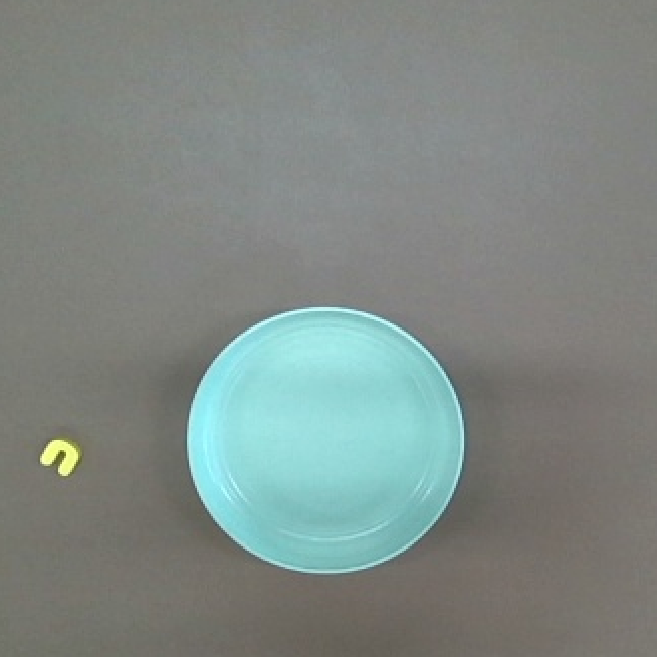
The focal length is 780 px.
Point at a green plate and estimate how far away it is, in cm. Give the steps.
Position in the image: (328, 443)
Edges: (187, 441), (465, 441)
Span in the image = 465 - 187 = 278 px
True span ≈ 19.9 cm
Depth = focal length · true span / span in the image = 780 · 19.9 / 278 = 55.8 cm
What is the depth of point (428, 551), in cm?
61.3
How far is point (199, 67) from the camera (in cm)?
51.3
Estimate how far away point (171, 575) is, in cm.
60.3
